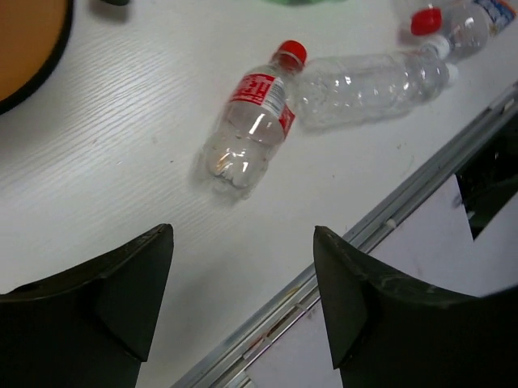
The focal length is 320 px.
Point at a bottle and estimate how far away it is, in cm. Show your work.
Position in the image: (256, 120)
Edges: (229, 100), (287, 133)
Size in the image = √((287 - 229)² + (133 - 100)²) = 67 px
Physical size ≈ 5.9 cm
Depth = focal length · physical size / size in the image = 320 · 5.9 / 67 = 28.2 cm
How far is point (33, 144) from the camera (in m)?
0.25
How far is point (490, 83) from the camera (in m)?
0.48
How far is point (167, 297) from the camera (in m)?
0.30
